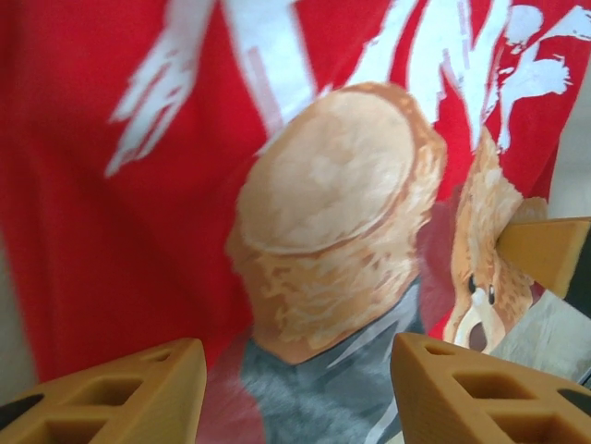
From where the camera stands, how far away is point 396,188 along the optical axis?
0.107 metres

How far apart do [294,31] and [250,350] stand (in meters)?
0.086

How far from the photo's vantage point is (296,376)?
117 mm

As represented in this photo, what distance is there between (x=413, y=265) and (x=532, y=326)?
7.65 inches

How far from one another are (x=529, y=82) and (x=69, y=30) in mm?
170

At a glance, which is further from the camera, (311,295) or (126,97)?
(311,295)

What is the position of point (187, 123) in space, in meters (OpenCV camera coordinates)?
(-0.022, -0.020, 0.076)

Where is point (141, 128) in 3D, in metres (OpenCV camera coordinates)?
(-0.030, -0.018, 0.071)

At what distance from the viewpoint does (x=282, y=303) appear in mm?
105

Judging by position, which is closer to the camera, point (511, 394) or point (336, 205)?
point (511, 394)

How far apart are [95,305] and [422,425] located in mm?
74

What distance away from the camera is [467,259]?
145 millimetres

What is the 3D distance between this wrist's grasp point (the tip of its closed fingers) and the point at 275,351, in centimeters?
1.9

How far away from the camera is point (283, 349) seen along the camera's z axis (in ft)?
0.366

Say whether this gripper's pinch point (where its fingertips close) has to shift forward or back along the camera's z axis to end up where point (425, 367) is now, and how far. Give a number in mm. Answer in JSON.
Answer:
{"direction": "back", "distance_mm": 22}

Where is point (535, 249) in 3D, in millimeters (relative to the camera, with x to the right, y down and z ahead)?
(113, 14, 166)

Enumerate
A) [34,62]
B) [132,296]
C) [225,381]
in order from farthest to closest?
[225,381] > [132,296] > [34,62]

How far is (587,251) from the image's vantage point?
151 mm

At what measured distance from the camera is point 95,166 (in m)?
0.070

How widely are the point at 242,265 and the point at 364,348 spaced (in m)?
0.057

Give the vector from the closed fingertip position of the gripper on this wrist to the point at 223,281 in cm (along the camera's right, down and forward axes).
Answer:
(-1.9, -1.8, 0.0)

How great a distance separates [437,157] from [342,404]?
91 millimetres

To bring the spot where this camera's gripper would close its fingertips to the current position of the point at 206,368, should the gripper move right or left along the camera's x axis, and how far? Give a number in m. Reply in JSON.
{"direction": "left", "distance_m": 0.024}

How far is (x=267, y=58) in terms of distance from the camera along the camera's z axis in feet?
0.258

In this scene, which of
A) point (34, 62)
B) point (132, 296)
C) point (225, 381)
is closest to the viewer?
point (34, 62)

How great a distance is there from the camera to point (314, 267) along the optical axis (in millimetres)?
104

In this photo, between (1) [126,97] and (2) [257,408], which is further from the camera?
(2) [257,408]
